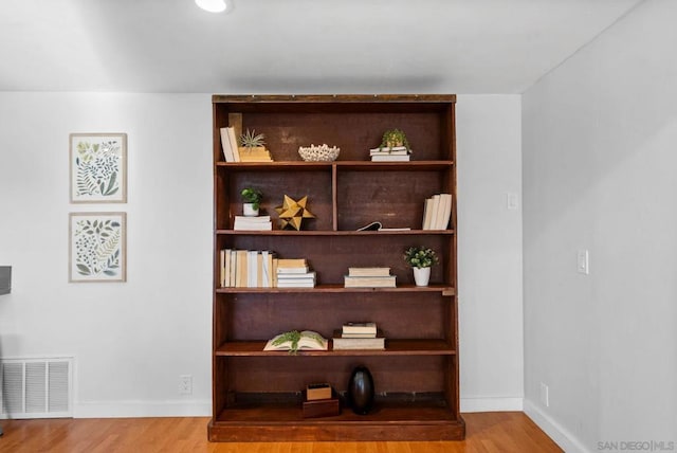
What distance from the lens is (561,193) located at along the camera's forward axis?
2.75 meters

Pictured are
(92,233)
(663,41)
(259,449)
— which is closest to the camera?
(663,41)

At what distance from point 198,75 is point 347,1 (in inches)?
52.9

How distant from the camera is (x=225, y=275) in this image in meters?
3.01

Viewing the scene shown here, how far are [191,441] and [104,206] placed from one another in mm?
1752

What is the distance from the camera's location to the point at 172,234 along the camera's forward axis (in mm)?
3311

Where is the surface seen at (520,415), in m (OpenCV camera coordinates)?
(1.31, 1.35, 3.23)

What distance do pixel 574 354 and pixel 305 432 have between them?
5.55 ft

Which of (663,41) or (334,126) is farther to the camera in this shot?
(334,126)

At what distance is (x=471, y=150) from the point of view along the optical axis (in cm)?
336

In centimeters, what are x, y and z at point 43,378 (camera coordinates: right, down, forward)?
(-211, 109, 324)

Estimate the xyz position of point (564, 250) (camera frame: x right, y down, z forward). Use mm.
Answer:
(1360, 143, 2719)

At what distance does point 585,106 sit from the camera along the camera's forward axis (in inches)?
97.8

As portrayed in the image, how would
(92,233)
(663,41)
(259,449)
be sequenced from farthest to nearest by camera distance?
(92,233) > (259,449) > (663,41)

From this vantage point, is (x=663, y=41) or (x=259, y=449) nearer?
(x=663, y=41)

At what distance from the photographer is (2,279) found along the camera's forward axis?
3.06 m

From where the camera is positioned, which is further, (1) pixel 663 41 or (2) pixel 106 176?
(2) pixel 106 176

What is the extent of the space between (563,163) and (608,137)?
46 centimetres

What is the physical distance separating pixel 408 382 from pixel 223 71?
248 centimetres

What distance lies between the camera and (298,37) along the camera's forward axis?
241 centimetres

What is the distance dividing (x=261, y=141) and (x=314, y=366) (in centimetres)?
167

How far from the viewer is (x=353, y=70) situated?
2.90 m

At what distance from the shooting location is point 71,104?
3307 mm
